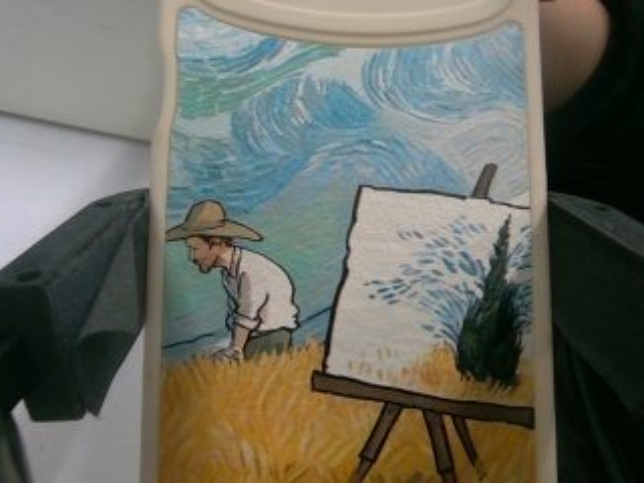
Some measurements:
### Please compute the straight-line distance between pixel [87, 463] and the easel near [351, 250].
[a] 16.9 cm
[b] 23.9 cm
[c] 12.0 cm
c

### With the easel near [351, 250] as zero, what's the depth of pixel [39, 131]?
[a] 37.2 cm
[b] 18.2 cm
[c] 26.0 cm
b

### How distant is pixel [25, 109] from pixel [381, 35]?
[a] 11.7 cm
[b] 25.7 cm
b

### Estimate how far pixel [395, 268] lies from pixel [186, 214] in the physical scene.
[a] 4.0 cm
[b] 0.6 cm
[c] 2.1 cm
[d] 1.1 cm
a

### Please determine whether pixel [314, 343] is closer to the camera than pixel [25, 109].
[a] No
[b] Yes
b

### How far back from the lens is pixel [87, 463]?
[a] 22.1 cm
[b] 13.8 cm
b

